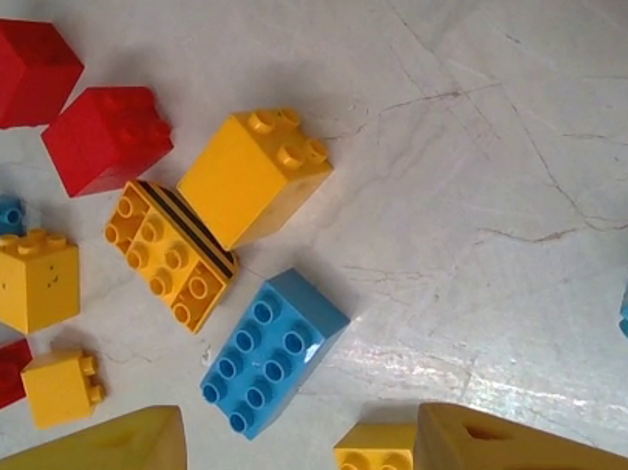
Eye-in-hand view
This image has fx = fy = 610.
What's the minimum gripper opening that fits around the blue lego at (x=290, y=326)? Use cm.
3.1 cm

The blue lego at (x=290, y=326) — depth? Use cm.
22.2 cm

How much distance separates the camera from the small yellow brick at (x=33, y=269)? Use cm.
29.0 cm

